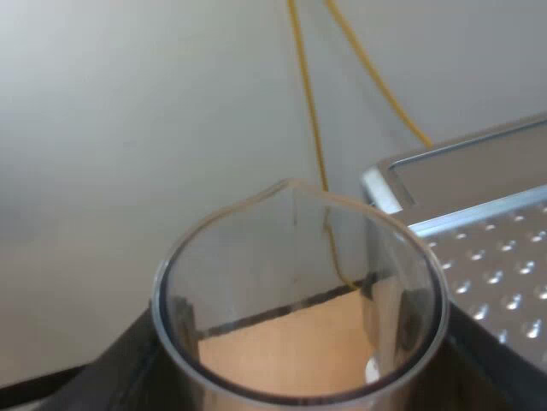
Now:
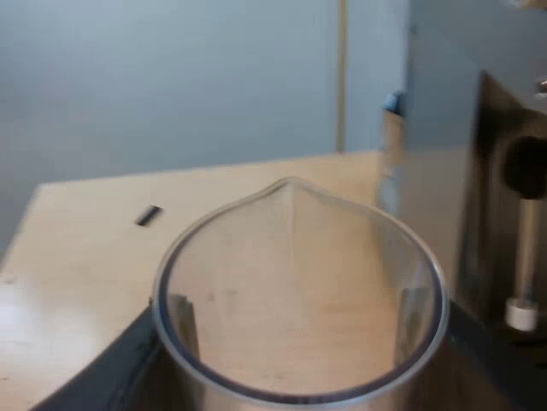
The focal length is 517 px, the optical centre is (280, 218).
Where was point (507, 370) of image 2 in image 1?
on the gripper
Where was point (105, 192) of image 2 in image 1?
hidden
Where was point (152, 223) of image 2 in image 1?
out of view
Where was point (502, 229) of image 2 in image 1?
out of view
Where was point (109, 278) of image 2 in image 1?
out of view
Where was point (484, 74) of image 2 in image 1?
out of view
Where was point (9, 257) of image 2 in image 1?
out of view
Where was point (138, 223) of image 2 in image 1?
out of view
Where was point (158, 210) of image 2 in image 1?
out of view
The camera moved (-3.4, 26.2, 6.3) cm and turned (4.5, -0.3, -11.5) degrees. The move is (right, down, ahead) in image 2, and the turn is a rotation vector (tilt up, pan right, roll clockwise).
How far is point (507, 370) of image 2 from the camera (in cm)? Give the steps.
Same point in image 1: it moves with the camera, so can't triangulate
Depth by eye ~ 8.1 cm
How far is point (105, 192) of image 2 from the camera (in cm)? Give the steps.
Same point in image 1: hidden, so can't triangulate
Depth by eye ~ 58.1 cm
